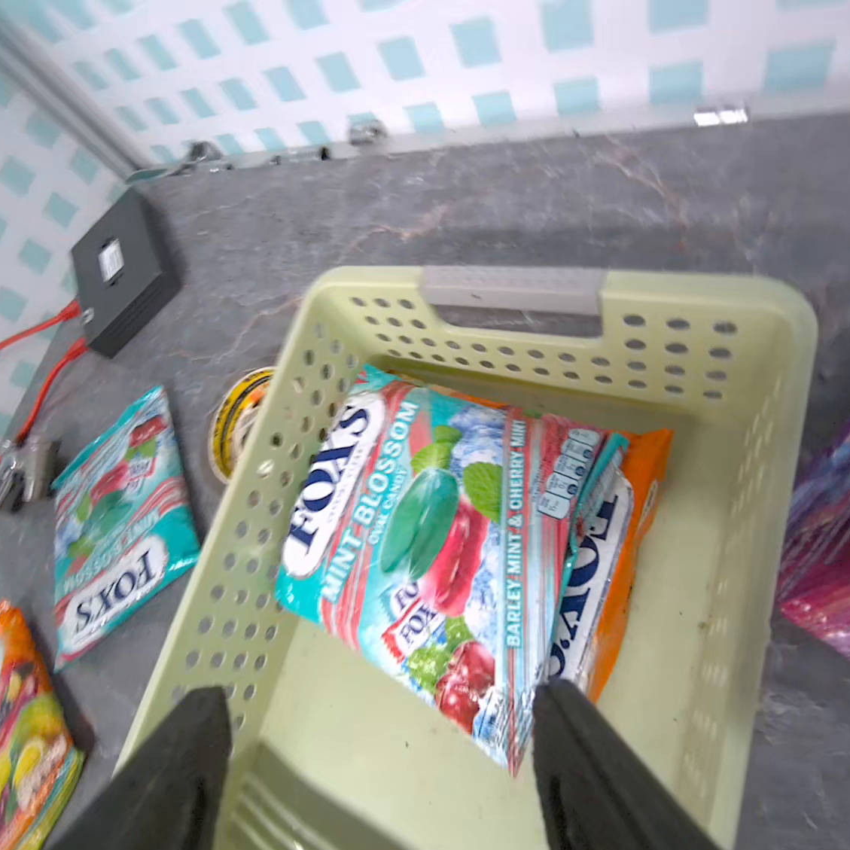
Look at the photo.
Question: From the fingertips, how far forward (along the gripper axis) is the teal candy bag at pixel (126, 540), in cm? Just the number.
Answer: 23.2

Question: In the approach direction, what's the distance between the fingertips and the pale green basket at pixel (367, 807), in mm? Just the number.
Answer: 83

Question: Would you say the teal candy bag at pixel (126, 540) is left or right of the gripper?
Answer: left

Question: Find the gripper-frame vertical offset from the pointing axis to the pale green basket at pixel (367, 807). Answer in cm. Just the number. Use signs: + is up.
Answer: -17.3

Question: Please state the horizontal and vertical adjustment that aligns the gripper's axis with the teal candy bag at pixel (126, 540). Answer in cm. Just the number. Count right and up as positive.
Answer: (-18.5, -13.7)

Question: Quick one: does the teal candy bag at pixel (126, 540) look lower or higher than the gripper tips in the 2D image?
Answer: higher

